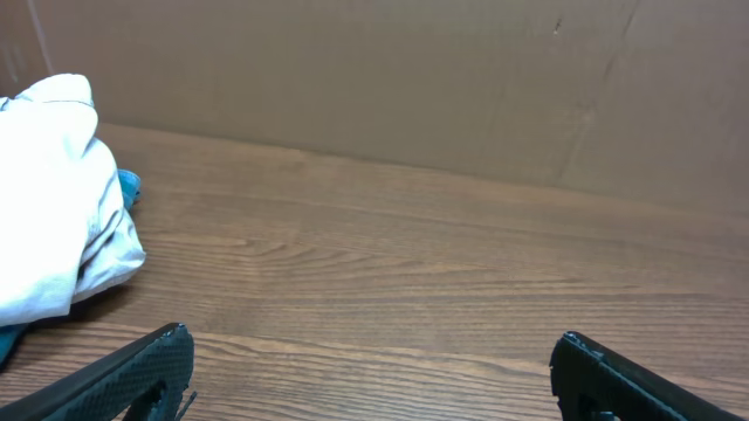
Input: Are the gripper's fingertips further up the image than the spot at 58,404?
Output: Yes.
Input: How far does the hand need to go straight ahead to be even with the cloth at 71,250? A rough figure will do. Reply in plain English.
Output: The approach depth from the fingertips to the cloth at 71,250 is about 13 cm.
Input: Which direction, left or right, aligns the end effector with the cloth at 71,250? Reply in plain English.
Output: To line up with the cloth at 71,250, the gripper must shift left.
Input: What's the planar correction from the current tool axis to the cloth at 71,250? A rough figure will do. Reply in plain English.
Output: To center the cloth at 71,250 on the tool axis, the gripper moves 19 cm left and 6 cm down.
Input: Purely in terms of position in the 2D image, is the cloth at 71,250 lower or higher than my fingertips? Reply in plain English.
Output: In the 2D image, the cloth at 71,250 appears higher than the fingertips.
